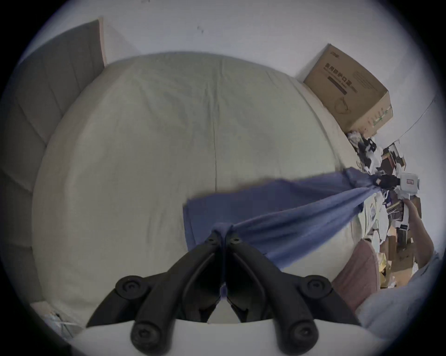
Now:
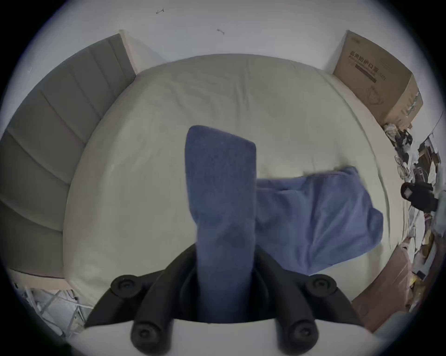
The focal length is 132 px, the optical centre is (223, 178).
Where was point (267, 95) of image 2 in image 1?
[238, 100]
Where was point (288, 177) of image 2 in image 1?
[257, 185]
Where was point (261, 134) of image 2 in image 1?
[231, 141]
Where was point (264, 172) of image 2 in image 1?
[234, 180]
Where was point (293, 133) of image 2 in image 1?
[261, 141]
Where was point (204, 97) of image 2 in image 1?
[174, 99]
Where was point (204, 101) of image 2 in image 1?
[174, 103]
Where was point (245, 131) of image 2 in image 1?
[215, 137]
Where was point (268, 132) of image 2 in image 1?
[237, 139]
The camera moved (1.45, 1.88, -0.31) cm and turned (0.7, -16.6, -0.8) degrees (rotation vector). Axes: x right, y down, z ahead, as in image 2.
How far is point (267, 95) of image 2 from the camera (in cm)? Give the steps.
In image 1: (238, 100)
Lens distortion: too large to triangulate
Depth: about 33.2 cm
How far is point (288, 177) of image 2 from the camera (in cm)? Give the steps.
In image 1: (257, 185)
Lens distortion: too large to triangulate
Depth: about 22.0 cm
